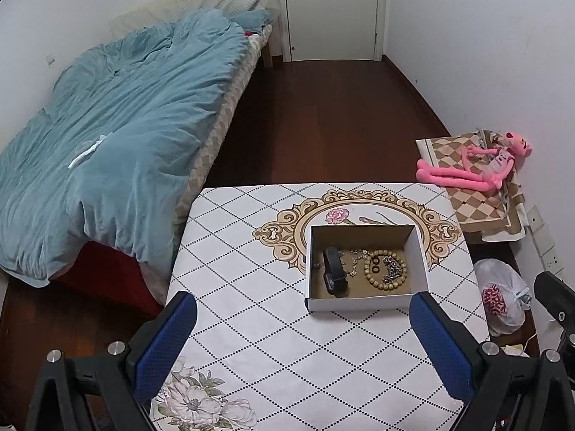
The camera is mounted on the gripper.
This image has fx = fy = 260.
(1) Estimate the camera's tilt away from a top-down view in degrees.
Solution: 37
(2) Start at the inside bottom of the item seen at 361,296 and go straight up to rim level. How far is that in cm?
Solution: 6.9
